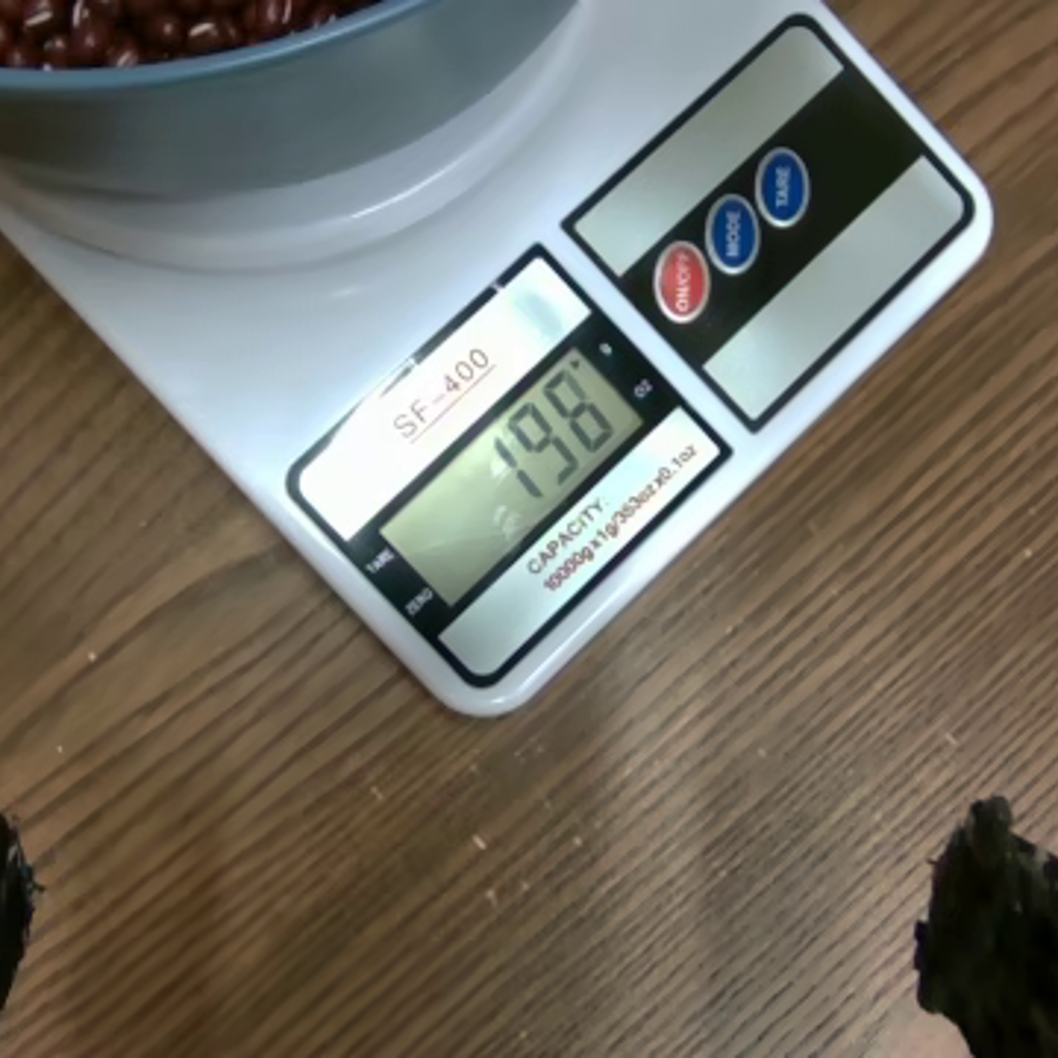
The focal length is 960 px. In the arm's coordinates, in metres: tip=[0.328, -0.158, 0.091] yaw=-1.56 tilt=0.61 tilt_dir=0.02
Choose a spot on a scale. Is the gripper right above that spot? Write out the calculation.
Scale: at (495, 342)
Spot straight below the gripper: (492, 775)
Gap right in the image ≈ 0.000 m
Gap up in the image ≈ 0.082 m
Image right, in the arm's axes = (cos(yaw), sin(yaw)) = (cos(-1.56), sin(-1.56)) = (0.011, -1.000)
Image up, in the arm's axes = (-sin(yaw), cos(yaw)) = (1.000, 0.011)
Move = gap right · image right + gap up · image up = 0.000 · (0.011, -1.000) + 0.082 · (1.000, 0.011) = (0.082, 0.001) m
Goal = tip + move = (0.328, -0.158) + (0.082, 0.001) = (0.410, -0.157) m
Distance to move = √(0.082² + 0.001²) = 0.082 m
Lined up (within 0.02 m)? 0.082 ≥ 0.02, so no
